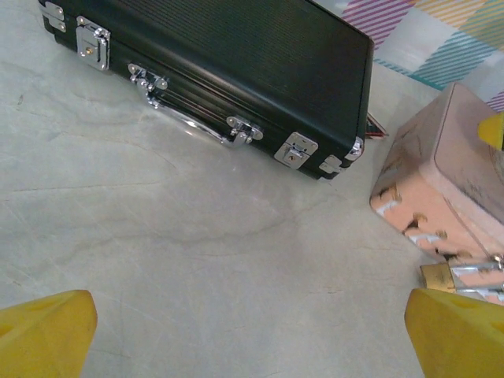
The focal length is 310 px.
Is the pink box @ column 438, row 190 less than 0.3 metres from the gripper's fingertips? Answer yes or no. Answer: Yes.
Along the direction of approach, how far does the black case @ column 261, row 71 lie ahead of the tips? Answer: ~216 millimetres.
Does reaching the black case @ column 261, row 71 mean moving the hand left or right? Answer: Right.
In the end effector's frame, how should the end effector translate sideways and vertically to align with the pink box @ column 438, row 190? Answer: Right by 167 millimetres / down by 46 millimetres.
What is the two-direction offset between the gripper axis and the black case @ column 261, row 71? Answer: Right by 12 millimetres / up by 48 millimetres.
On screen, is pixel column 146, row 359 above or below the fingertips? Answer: Below.
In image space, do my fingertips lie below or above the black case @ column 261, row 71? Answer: Below.
